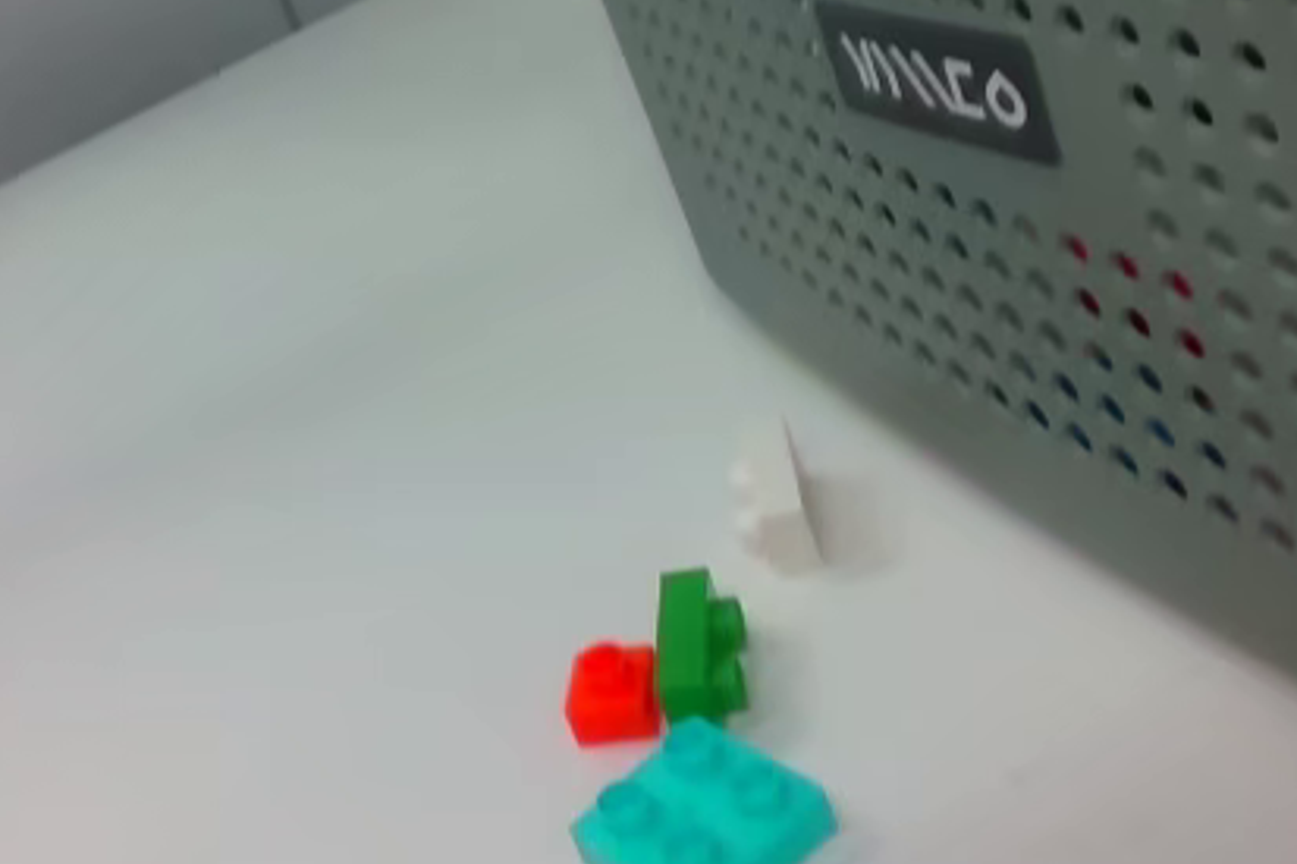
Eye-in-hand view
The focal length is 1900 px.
Camera-to-red block at (610, 692) range? A rough figure will do.
I'd say 35 cm.
For the log: distance between the white block at (774, 494) and the teal block at (705, 824)? A rough figure will do.
Somewhere around 8 cm.
3 cm: is the red block at (610, 692) wider than that? (yes/no)
no
